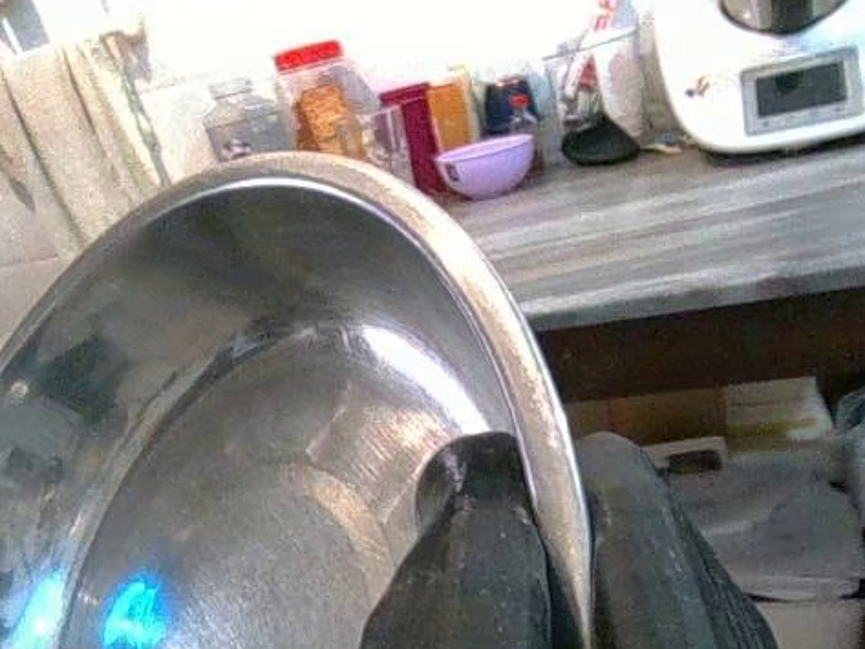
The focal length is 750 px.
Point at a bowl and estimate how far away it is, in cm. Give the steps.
Location: (481, 170)
Edges: (445, 181), (532, 155)
Apparent size = √((532 − 445)² + (181 − 155)²) = 91 px
Physical size ≈ 11.8 cm
Distance from the camera = focal length × physical size ÷ apparent size = 750 × 11.8 ÷ 91 = 97.3 cm
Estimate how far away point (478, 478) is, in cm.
8.0
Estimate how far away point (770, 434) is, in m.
1.055
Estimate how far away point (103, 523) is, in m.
0.168
